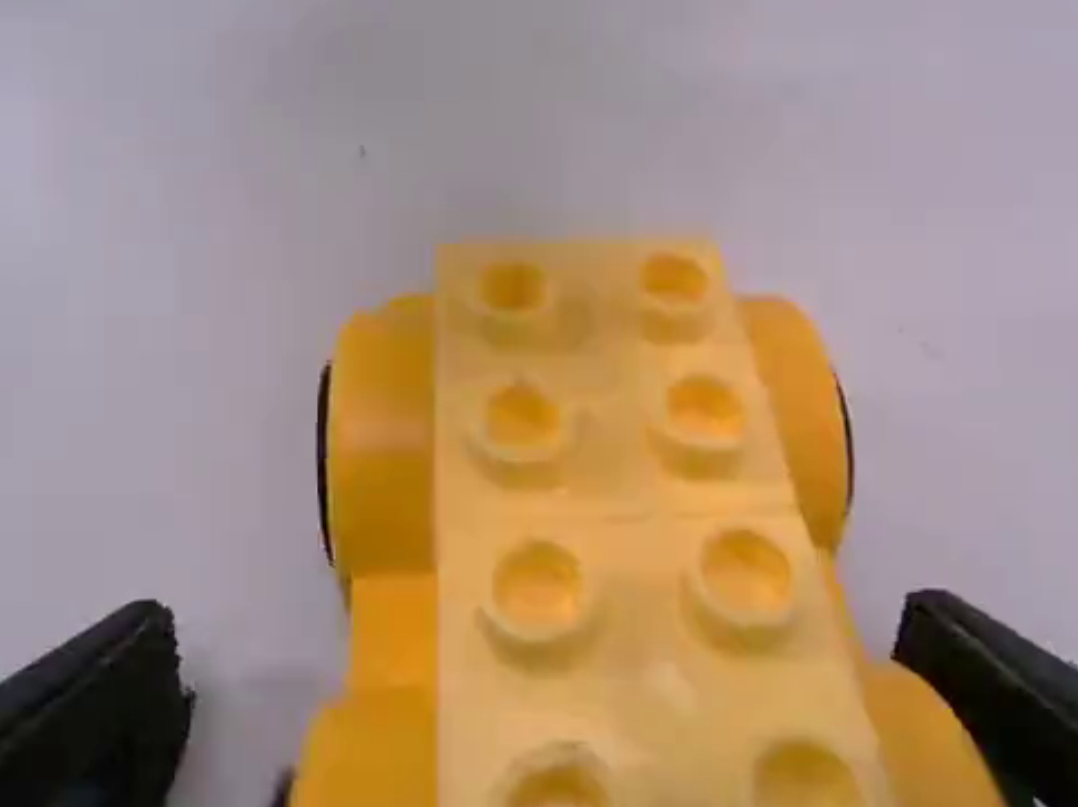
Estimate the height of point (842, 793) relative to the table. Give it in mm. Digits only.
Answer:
41
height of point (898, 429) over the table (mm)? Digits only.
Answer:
0
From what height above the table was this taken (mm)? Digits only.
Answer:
107
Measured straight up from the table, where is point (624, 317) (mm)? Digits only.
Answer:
41
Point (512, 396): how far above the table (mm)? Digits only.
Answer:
41
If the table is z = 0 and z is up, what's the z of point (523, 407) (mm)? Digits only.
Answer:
40
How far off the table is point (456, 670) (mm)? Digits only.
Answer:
40
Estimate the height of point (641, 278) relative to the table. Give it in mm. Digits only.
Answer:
42
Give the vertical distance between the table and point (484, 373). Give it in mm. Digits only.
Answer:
41
